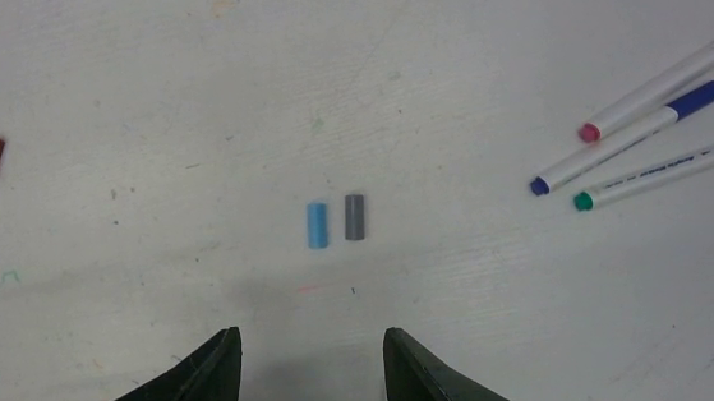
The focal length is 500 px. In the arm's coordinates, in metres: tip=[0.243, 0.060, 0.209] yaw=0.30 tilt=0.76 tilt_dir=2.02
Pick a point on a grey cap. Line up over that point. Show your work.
Grey cap: pixel (354, 201)
Spot straight below the gripper: (353, 242)
Error right in the image ≈ -0.001 m
Error up in the image ≈ 0.028 m
Image right, in the arm's axes = (cos(yaw), sin(yaw)) = (cos(0.30), sin(0.30)) = (0.955, 0.296)
Image up, in the arm's axes = (-sin(yaw), cos(yaw)) = (-0.296, 0.955)
Move = error right × image right + error up × image up = -0.001 × (0.955, 0.296) + 0.028 × (-0.296, 0.955) = (-0.009, 0.026) m
New position = tip + move = (0.243, 0.060) + (-0.009, 0.026) = (0.234, 0.086) m
Length of the move = √((-0.009)² + 0.026²) = 0.028 m
Lined up before the move (within 0.02 m)? 0.028 ≥ 0.02, so no
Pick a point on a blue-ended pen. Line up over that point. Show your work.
Blue-ended pen: pixel (690, 104)
Spot straight below the gripper: (353, 242)
Error right in the image ≈ 0.208 m
Error up in the image ≈ 0.091 m
Image right, in the arm's axes = (cos(yaw), sin(yaw)) = (cos(0.30), sin(0.30)) = (0.955, 0.296)
Image up, in the arm's axes = (-sin(yaw), cos(yaw)) = (-0.296, 0.955)
Move = error right × image right + error up × image up = 0.208 × (0.955, 0.296) + 0.091 × (-0.296, 0.955) = (0.172, 0.148) m
New position = tip + move = (0.243, 0.060) + (0.172, 0.148) = (0.415, 0.208) m
Length of the move = √(0.172² + 0.148²) = 0.227 m
Lined up before the move (within 0.02 m)? 0.227 ≥ 0.02, so no
